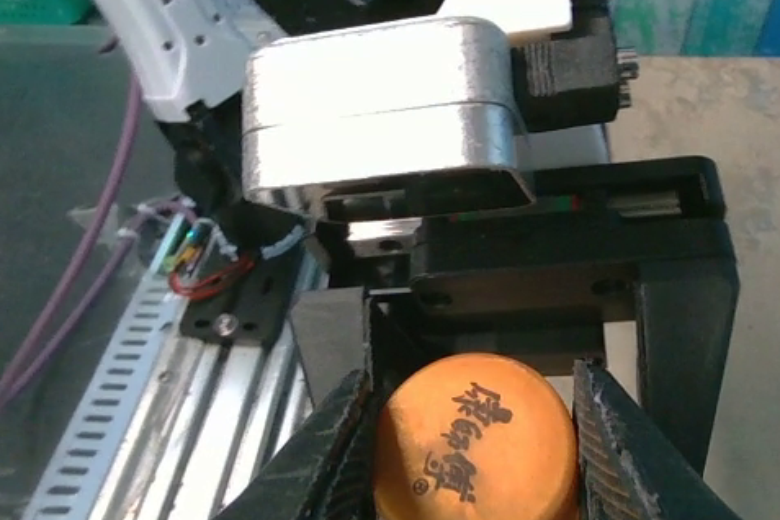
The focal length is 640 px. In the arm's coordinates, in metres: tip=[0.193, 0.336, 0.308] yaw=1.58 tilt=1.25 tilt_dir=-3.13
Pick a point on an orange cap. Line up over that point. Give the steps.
Orange cap: pixel (471, 452)
Going straight down, the gripper lands at: (477, 402)
Offset right in the image ≈ 0.000 m
Offset up in the image ≈ -0.010 m
Image right, in the arm's axes = (cos(yaw), sin(yaw)) = (cos(1.58), sin(1.58)) = (-0.009, 1.000)
Image up, in the arm's axes = (-sin(yaw), cos(yaw)) = (-1.000, -0.009)
Move = offset right × image right + offset up × image up = 0.000 × (-0.009, 1.000) + (-0.010) × (-1.000, -0.009) = (0.010, 0.000) m
Target = tip + move = (0.193, 0.336) + (0.010, 0.000) = (0.203, 0.336) m
Length of the move = √(0.010² + 0.000²) = 0.010 m
Lined up to begin with (within 0.02 m)? 0.010 < 0.02, so yes
